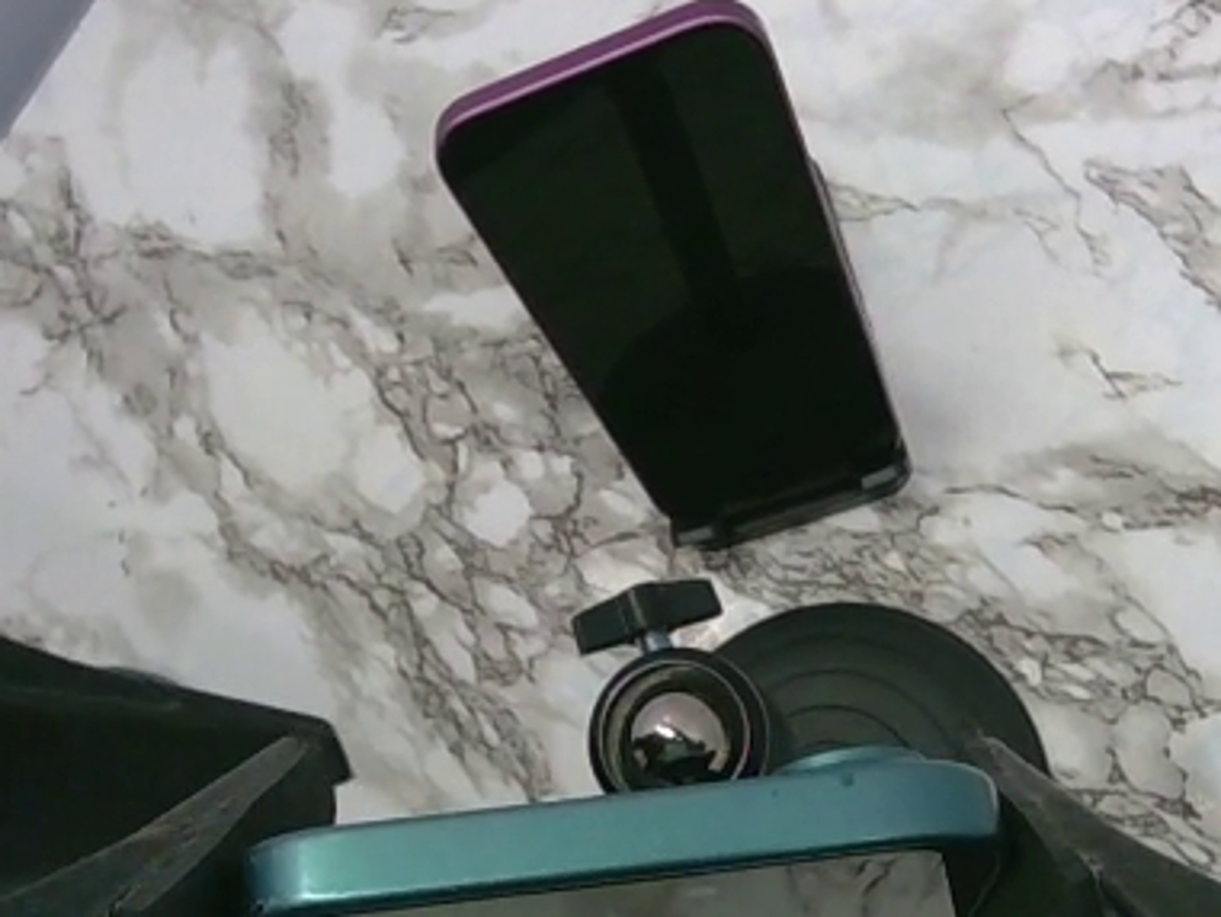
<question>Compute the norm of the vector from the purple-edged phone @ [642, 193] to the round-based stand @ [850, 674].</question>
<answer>14.1 cm.</answer>
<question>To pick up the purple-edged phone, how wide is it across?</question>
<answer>7.0 cm.</answer>
